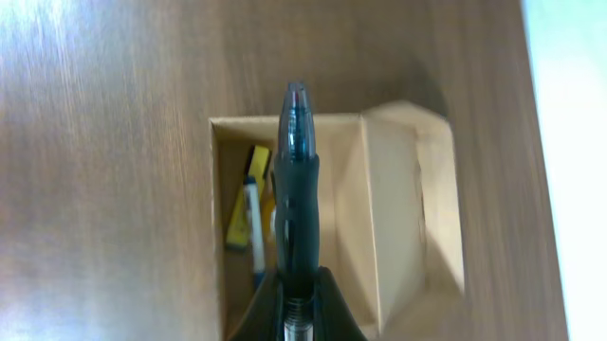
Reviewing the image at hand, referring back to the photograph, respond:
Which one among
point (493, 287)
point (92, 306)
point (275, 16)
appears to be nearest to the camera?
point (92, 306)

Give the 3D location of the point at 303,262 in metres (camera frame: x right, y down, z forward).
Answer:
(0.001, 0.027, 0.088)

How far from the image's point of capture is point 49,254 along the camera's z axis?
30.6 cm

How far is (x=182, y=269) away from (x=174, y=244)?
0.092ft

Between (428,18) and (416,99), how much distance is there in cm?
11.4

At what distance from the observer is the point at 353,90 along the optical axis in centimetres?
38.1

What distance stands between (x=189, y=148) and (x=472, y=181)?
36.1 cm

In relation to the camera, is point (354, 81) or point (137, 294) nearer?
point (137, 294)

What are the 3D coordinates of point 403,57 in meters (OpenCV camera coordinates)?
(0.133, -0.146, 0.398)

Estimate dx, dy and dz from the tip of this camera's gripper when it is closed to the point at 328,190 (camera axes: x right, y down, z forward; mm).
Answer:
(33, -9, 272)

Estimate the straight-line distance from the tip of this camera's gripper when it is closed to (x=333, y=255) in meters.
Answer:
0.279

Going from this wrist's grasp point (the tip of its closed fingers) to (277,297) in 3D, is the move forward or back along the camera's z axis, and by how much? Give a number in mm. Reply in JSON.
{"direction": "back", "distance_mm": 22}

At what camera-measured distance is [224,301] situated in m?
0.335

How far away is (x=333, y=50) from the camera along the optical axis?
14.89 inches

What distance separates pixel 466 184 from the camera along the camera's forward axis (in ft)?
1.332

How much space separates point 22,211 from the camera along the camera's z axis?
0.304 meters

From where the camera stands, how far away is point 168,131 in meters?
0.335

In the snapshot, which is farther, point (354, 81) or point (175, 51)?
point (354, 81)

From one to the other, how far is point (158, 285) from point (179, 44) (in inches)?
10.39

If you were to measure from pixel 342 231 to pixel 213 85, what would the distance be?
0.741 feet

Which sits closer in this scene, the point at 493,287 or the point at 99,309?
the point at 99,309

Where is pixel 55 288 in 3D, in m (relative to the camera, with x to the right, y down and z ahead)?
(-0.246, 0.120, 0.306)

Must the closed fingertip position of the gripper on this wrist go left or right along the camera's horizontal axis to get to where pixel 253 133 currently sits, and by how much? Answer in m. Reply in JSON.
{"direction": "left", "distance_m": 0.050}

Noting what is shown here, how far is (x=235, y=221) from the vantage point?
1.106ft

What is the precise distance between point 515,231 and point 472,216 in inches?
2.77

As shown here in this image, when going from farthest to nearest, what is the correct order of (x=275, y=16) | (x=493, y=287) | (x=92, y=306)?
(x=493, y=287) → (x=275, y=16) → (x=92, y=306)

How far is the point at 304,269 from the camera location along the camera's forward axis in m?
0.088
